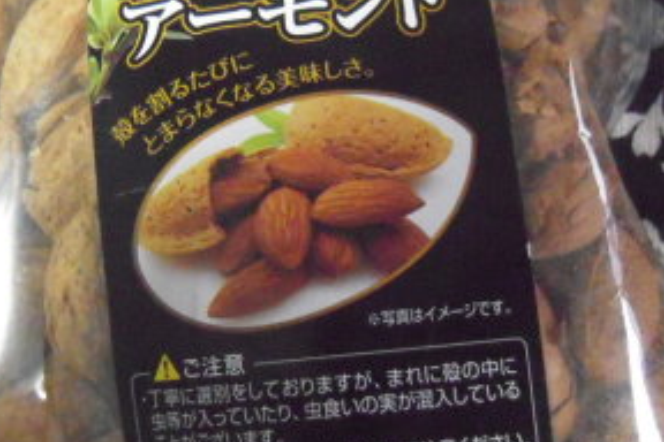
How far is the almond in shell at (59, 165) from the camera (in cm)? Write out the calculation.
Endpoints: (63, 101), (63, 225)
Real size: about 2.9 cm
Size in the image = 225 - 101 = 124 px
Focal length: about 930 px
Depth = focal length * real size / size in the image = 930 * 2.9 / 124 = 21.8 cm
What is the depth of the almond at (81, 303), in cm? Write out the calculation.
Endpoints: (82, 207), (98, 380)
Real size: about 3.9 cm
Size in the image = sqrt((98 - 82)^2 + (380 - 207)^2) = 174 px
Depth = focal length * real size / size in the image = 930 * 3.9 / 174 = 20.8 cm
